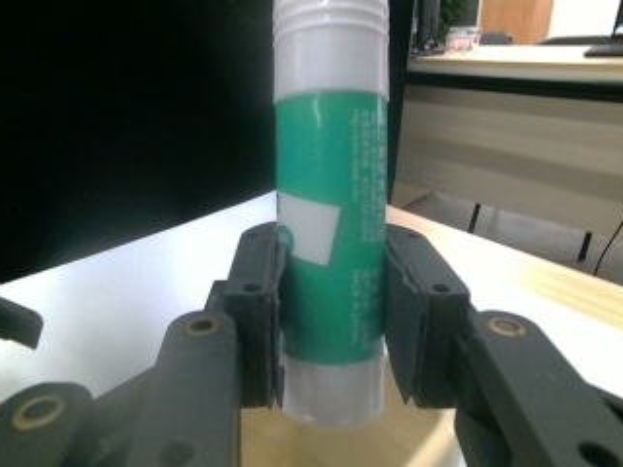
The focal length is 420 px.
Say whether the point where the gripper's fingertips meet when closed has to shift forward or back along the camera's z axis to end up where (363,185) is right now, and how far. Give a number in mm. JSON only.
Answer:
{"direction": "back", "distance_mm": 23}

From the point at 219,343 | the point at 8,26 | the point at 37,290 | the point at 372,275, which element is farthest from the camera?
the point at 8,26

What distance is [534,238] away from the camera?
1.82 meters

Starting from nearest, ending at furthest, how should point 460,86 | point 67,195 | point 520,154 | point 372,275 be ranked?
point 372,275 < point 67,195 < point 460,86 < point 520,154

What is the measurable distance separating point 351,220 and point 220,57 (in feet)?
2.81

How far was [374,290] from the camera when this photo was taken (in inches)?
3.66

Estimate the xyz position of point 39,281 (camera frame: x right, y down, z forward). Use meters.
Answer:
(-0.283, 0.050, 0.426)

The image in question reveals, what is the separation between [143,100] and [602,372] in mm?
770

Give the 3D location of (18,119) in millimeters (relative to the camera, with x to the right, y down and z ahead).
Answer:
(-464, -181, 645)

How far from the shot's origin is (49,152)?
0.69 m

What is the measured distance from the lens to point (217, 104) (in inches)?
33.91

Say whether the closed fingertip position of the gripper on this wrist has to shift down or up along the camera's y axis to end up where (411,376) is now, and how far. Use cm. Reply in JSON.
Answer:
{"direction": "down", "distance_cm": 2.0}

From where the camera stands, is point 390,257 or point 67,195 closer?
point 390,257

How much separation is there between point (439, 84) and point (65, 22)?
35.25 inches

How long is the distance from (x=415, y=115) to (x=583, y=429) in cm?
173.4

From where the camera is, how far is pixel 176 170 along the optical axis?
2.746ft

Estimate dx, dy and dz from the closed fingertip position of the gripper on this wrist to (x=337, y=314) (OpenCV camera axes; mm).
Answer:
(2, 11, -22)

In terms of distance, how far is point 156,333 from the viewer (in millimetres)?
342

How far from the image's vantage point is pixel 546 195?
55.53 inches

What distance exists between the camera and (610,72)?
1.13 m

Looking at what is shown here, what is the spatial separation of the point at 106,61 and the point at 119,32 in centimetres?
5.6

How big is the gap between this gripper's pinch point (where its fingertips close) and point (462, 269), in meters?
0.33

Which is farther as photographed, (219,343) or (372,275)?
(372,275)

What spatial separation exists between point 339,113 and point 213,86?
83.3cm

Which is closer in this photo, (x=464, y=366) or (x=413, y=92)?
(x=464, y=366)

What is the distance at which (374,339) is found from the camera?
95mm

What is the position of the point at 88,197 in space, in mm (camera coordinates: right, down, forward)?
(-403, -65, 744)
